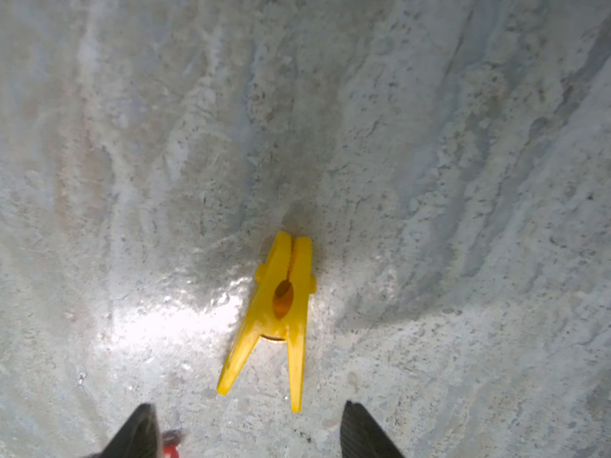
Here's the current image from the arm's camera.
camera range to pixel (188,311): 0.113 meters
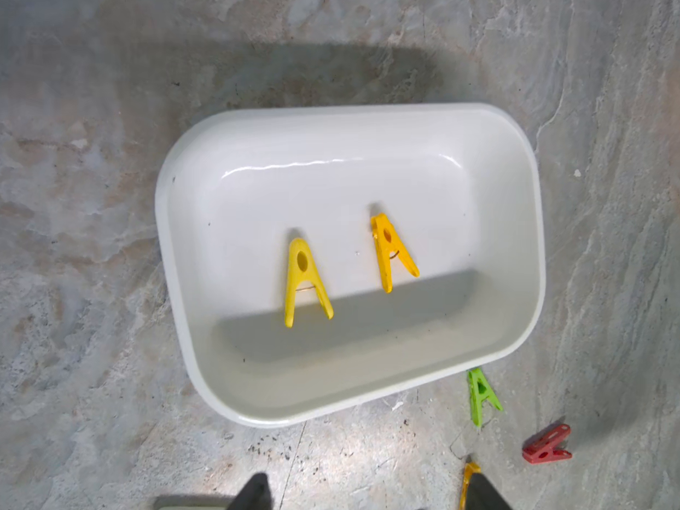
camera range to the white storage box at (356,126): 0.236 meters
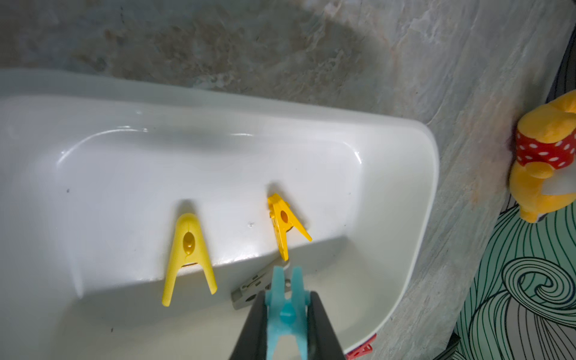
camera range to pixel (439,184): 0.279 meters
